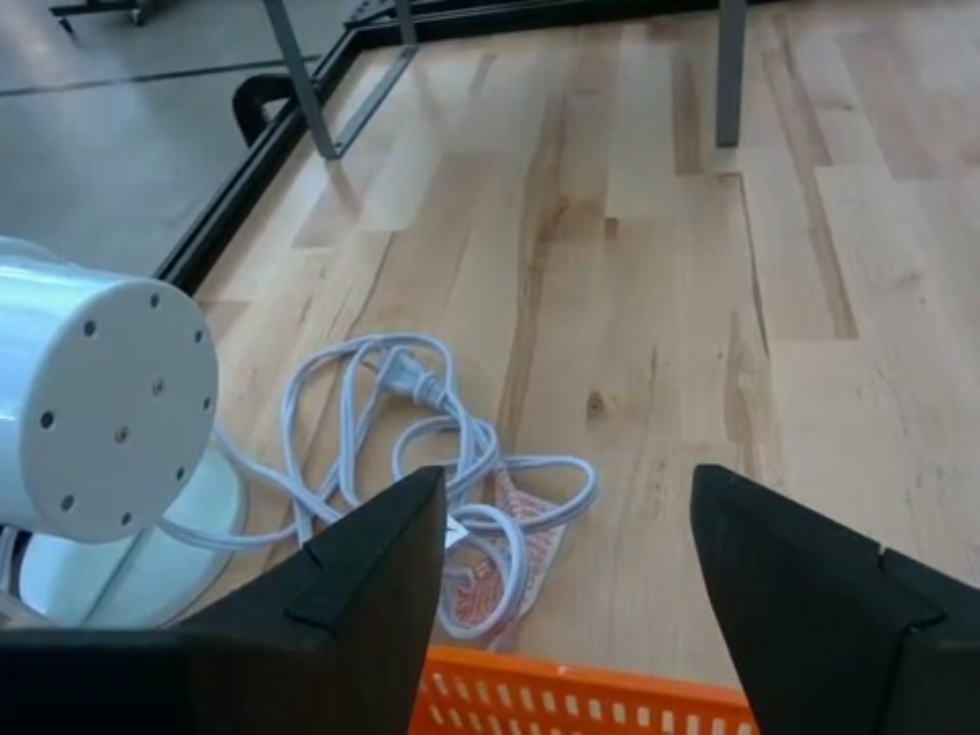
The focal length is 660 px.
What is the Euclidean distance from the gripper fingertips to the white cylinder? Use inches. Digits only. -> 6.5
